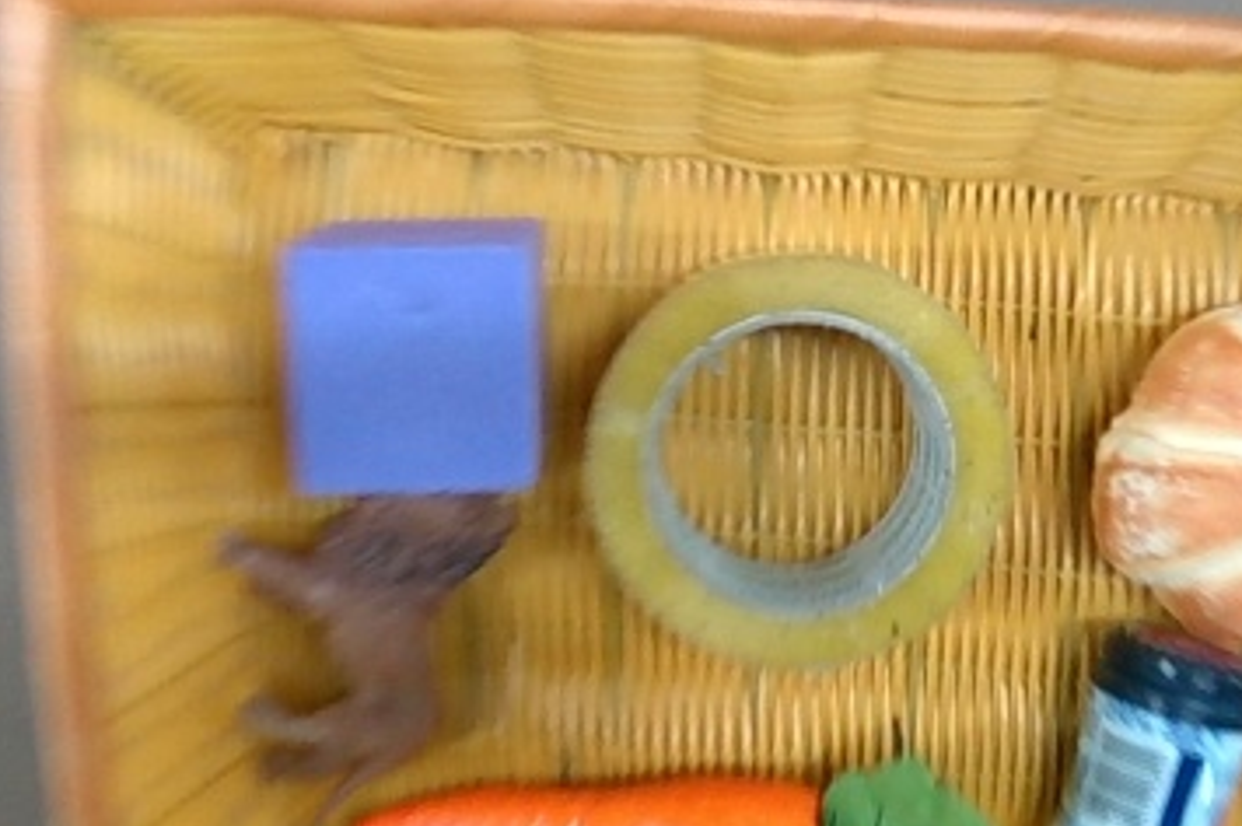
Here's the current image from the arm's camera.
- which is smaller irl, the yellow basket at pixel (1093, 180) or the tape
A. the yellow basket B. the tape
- B
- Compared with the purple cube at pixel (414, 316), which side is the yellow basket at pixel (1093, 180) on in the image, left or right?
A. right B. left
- A
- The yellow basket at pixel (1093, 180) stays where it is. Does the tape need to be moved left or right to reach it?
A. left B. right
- B
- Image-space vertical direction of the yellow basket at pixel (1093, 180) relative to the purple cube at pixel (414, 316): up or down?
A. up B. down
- A
